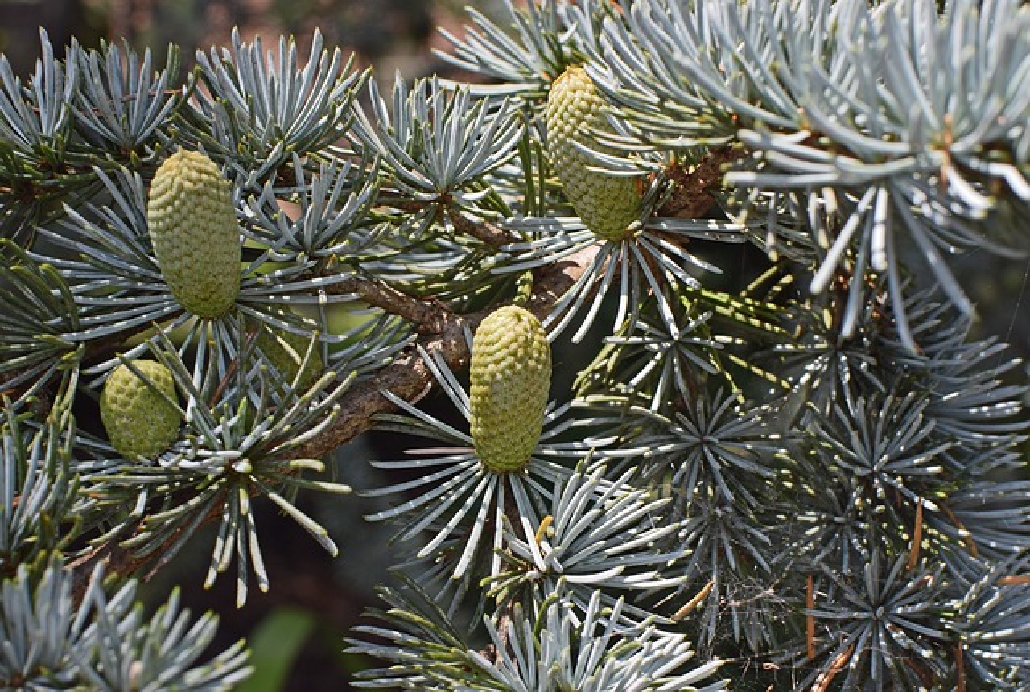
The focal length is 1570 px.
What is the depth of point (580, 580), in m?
0.535
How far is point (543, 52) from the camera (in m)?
0.672
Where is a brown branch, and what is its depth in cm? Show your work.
Pixel: (388, 377)
Edges: (74, 589), (596, 247)
Span in the image = √((596 − 74)² + (589 − 247)²) = 624 px
True span ≈ 23.0 cm
Depth = focal length × true span ÷ span in the image = 1570 × 23.0 ÷ 624 = 57.9 cm
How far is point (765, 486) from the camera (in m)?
0.605
